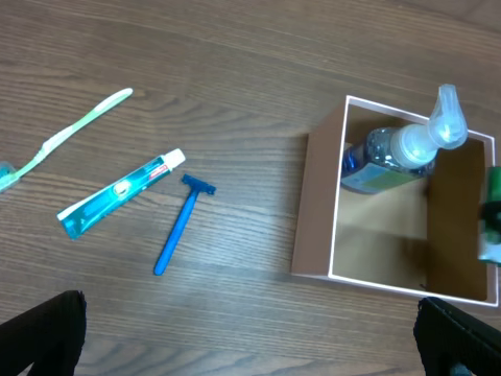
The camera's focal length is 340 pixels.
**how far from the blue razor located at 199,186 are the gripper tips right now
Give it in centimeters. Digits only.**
30.2

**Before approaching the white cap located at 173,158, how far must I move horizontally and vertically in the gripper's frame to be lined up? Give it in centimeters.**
left 8.8, down 6.4

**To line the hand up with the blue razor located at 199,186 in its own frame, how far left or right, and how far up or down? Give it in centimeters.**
left 6.0, down 9.6

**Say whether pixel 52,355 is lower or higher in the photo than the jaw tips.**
lower

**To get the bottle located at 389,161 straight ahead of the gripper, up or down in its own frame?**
down

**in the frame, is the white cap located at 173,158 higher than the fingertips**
yes

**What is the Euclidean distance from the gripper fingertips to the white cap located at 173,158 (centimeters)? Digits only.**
30.6

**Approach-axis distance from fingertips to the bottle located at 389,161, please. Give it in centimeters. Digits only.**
24.9

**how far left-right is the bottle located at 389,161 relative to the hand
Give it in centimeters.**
right 13.9

